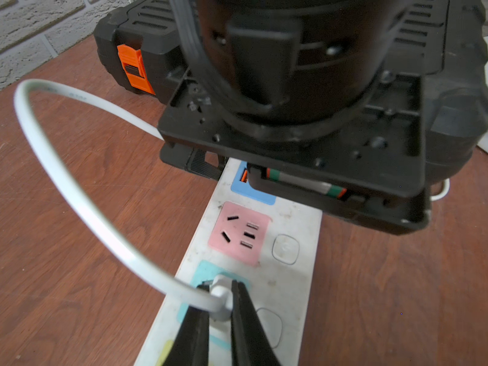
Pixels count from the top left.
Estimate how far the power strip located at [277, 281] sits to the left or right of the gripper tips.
Probably 3.0 centimetres to the right.
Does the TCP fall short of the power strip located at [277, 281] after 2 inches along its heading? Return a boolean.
false
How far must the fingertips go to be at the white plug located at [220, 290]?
That's about 0.9 centimetres.
